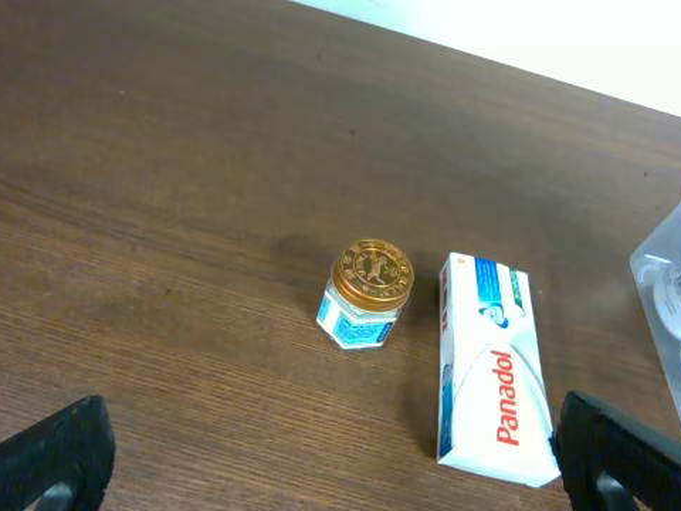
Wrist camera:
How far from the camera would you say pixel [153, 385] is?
21.8cm
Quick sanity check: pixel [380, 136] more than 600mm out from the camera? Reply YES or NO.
NO
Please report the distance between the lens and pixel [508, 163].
41.2cm
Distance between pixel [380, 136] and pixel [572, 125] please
23.4cm
